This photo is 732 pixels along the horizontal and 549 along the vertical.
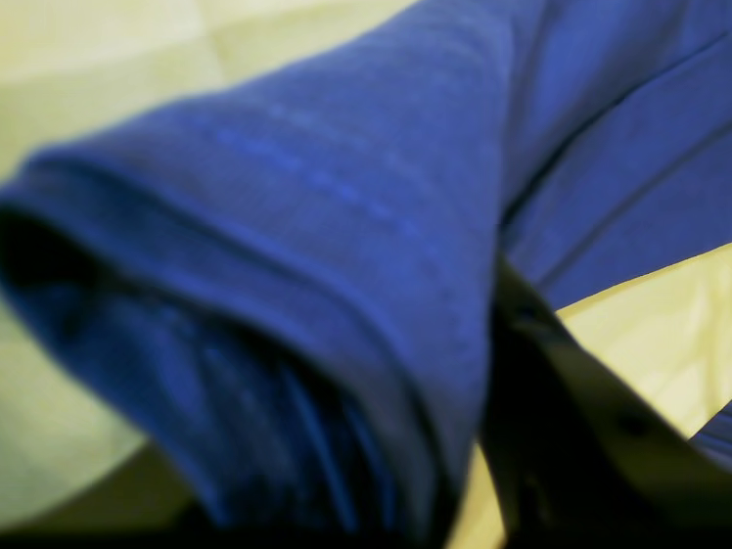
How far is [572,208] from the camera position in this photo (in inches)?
8.88

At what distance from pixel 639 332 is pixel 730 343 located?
0.088 metres

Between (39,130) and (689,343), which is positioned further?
(689,343)

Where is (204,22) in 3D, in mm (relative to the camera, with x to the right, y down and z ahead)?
(-51, -81, 175)

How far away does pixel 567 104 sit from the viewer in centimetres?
21.4

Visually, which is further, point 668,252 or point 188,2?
point 668,252

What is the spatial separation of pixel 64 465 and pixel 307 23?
164 mm

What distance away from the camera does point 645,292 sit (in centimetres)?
26.8

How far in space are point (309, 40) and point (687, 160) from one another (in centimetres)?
19.4

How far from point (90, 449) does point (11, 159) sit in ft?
0.294

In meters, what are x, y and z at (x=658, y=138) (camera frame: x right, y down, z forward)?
(0.139, -0.065, 0.240)

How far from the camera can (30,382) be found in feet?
0.546

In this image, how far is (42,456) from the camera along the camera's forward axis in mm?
169

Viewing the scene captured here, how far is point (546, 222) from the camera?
0.221 m

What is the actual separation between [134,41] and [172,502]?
0.504 ft

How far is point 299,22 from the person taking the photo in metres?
0.187

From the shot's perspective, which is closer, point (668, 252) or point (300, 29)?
point (300, 29)

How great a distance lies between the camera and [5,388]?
0.164m

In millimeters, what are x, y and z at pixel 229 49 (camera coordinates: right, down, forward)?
(-44, -74, 179)

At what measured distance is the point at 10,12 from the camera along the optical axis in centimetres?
15.5

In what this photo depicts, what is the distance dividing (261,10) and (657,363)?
0.259 meters
